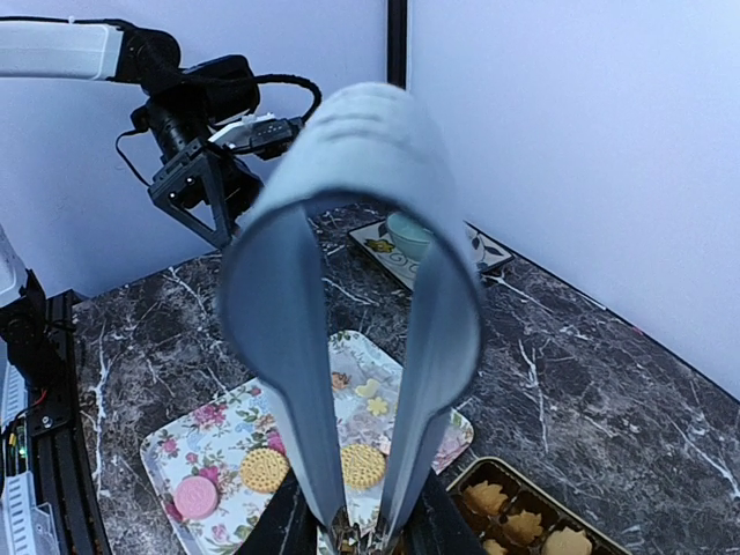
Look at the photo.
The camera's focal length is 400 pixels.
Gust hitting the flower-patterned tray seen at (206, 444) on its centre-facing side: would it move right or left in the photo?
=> left
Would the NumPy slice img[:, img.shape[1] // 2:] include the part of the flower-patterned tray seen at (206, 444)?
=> no
